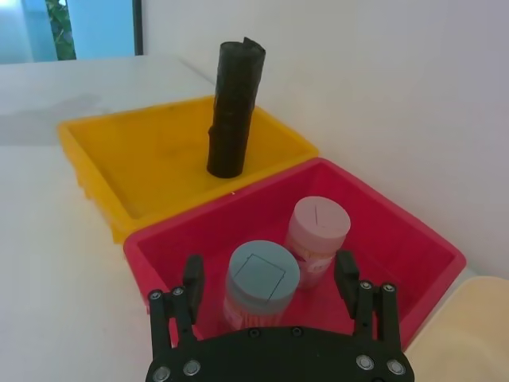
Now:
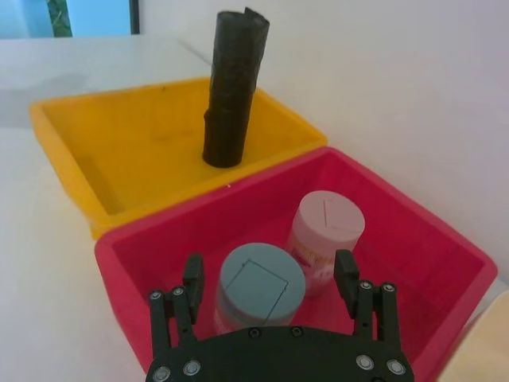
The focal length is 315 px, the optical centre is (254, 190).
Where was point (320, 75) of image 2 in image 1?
[312, 92]
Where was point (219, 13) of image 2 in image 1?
[221, 44]
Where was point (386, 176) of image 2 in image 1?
[373, 183]
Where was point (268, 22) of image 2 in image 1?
[264, 51]
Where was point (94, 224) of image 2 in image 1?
[119, 227]
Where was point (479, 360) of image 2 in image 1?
[454, 341]
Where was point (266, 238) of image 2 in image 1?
[265, 240]
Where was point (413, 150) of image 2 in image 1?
[397, 159]
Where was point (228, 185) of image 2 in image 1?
[233, 192]
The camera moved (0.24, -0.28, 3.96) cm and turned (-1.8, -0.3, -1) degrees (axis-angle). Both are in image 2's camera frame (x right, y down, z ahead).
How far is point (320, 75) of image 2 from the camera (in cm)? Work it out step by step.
Match in image 1: (312, 92)
Lens distortion: small
With the camera's turn undone = (312, 92) rotated by (1.8, 0.3, 1) degrees = (316, 82)
Disparity in y = 82 - 75 = 7 px, too small to triangulate
Estimated depth ~ 42.8 cm
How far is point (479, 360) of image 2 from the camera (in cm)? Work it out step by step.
Match in image 1: (454, 341)
Lens distortion: small
With the camera's turn undone = (454, 341) rotated by (1.8, 0.3, 1) degrees = (451, 333)
Disparity in x = 451 - 479 = -28 px
Pixels from centre = 451 - 254 = 197 px
Depth = (focal length * move right - pixels from centre * move ahead) / disparity = (315 * 0.24 - 197 * 3.96) / (-28) = (75.6 - 780.12) / (-28) = -704.52 / (-28) = 25.2 cm
